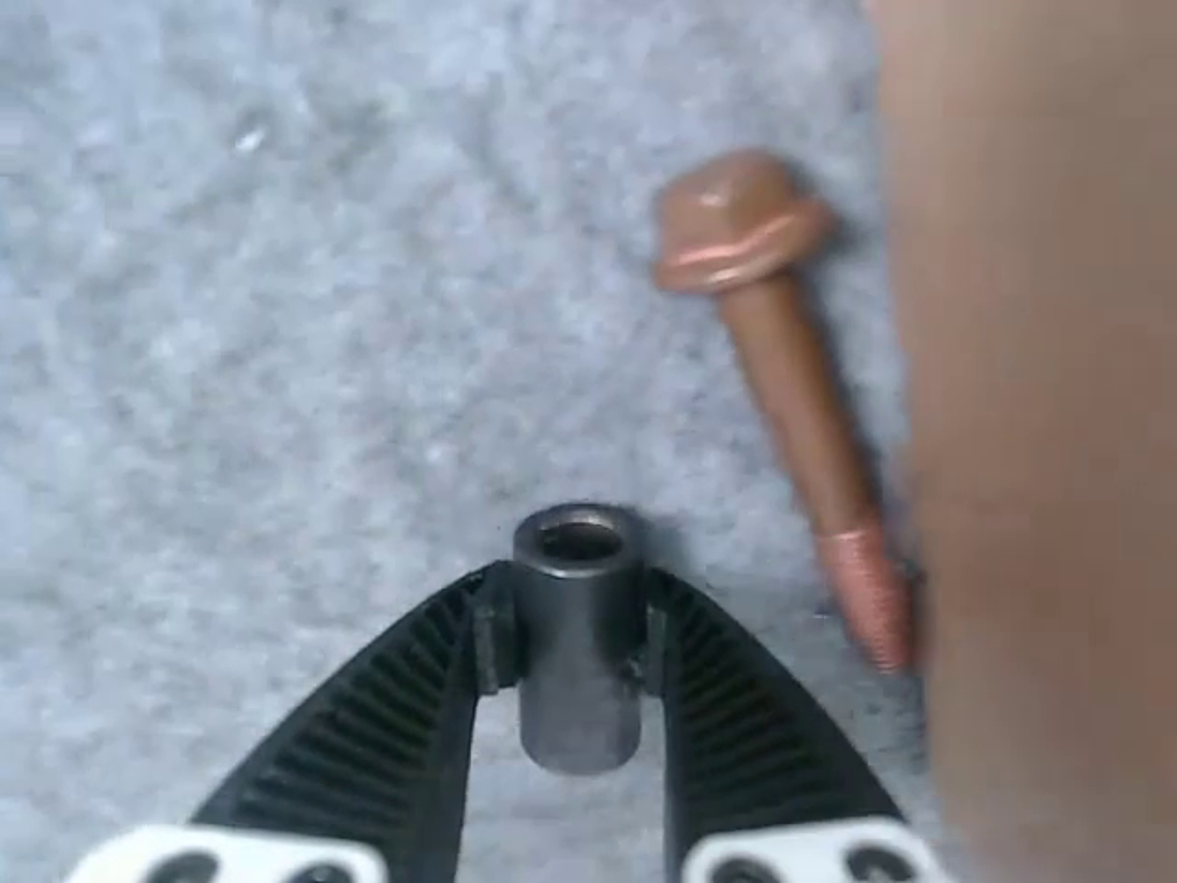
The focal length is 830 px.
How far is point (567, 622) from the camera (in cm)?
10.7
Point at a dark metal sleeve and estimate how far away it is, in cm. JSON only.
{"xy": [578, 550], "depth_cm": 11.5}
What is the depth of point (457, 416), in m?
0.110
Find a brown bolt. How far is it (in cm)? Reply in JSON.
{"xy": [732, 219], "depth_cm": 8.5}
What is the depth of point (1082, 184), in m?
0.061
